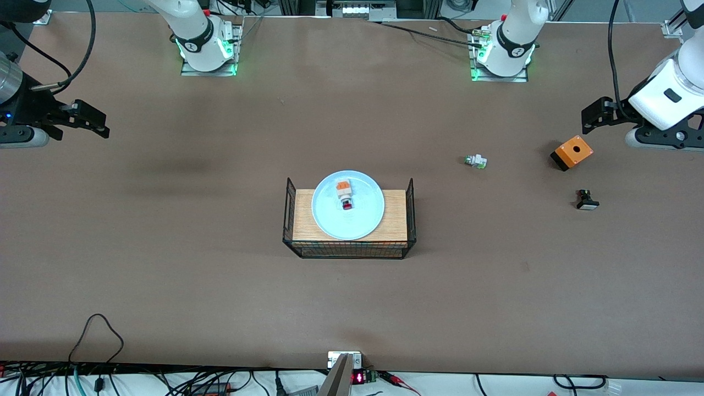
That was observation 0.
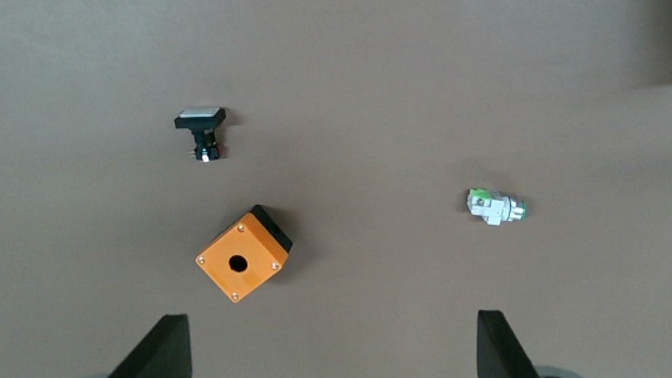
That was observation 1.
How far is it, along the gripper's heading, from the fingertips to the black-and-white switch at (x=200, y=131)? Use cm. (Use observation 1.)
Approximately 40.1 cm.

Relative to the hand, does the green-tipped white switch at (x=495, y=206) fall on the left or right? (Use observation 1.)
Right.

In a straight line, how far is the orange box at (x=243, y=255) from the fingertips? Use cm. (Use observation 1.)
Approximately 41.2 cm.

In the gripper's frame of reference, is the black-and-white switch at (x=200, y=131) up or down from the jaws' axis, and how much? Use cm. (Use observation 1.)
3.7 cm up.

